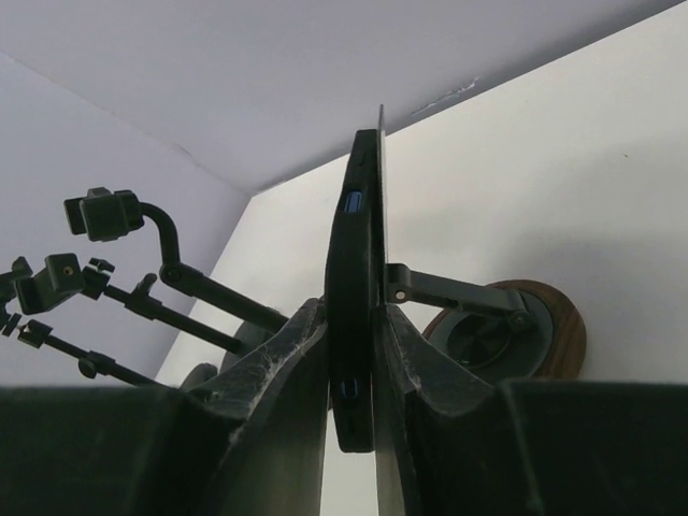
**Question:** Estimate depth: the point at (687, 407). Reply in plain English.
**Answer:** 32 millimeters, roughly.

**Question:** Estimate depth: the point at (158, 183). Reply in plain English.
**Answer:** 981 millimeters, roughly.

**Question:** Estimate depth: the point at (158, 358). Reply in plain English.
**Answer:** 973 millimeters, roughly.

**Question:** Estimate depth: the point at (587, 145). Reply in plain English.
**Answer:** 272 millimeters, roughly.

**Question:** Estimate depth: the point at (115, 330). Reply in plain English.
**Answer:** 938 millimeters, roughly.

